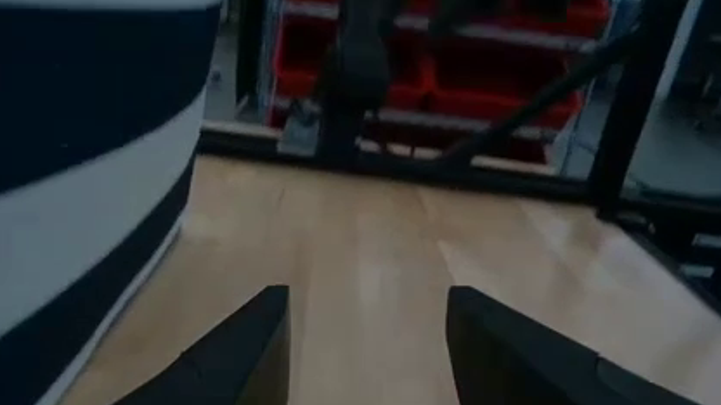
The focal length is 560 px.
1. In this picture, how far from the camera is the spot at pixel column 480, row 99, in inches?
Around 90.0 inches.
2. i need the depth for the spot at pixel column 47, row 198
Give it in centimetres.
I'd say 22.7 centimetres.
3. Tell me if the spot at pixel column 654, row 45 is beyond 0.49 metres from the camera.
Yes.
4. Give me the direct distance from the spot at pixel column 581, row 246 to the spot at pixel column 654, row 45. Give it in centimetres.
27.6 centimetres
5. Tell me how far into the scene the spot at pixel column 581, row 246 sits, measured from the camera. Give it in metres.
Roughly 0.641 metres from the viewpoint.
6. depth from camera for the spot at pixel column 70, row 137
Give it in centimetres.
Around 23.1 centimetres.
